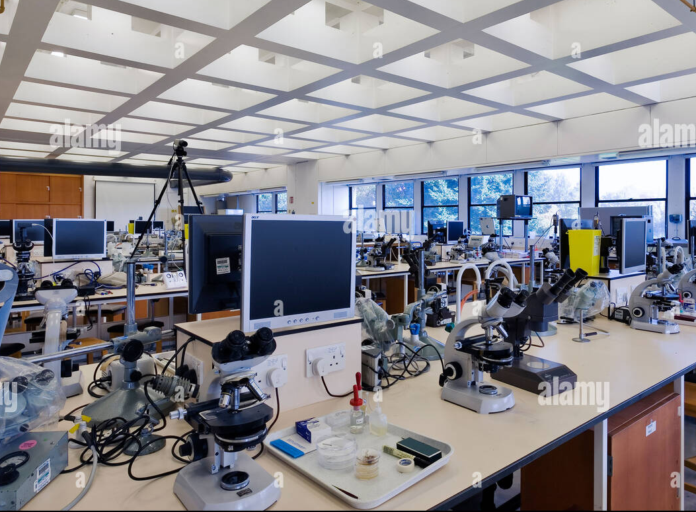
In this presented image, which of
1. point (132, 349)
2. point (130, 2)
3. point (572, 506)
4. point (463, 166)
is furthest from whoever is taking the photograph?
point (463, 166)

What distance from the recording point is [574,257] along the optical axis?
9.31 ft

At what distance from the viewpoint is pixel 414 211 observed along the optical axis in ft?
37.4

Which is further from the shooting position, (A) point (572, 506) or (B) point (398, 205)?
(B) point (398, 205)

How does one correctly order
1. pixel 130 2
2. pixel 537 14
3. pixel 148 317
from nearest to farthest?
1. pixel 130 2
2. pixel 537 14
3. pixel 148 317

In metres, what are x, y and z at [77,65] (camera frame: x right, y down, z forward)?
(-2.85, -2.02, 4.99)

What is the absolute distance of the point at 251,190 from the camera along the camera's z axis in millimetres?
13562

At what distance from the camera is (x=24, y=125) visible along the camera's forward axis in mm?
7143

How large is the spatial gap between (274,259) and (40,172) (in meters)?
11.1

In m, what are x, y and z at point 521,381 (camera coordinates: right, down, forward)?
(0.63, 0.46, 1.61)

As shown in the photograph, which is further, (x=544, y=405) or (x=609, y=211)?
(x=609, y=211)

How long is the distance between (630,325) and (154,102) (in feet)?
20.4

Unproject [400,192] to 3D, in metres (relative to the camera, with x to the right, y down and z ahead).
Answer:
(1.40, -1.68, 11.91)

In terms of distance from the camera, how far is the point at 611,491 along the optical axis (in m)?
1.46

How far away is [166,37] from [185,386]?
418 centimetres

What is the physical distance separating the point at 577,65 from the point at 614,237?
2315 mm

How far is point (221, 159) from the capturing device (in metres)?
10.4

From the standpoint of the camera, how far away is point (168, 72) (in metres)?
4.60

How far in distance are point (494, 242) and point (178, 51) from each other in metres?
5.57

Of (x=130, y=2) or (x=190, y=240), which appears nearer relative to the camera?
(x=190, y=240)

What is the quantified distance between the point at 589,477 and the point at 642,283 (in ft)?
4.63

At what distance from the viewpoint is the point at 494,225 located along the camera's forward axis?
6765mm

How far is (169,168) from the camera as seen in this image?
2624mm
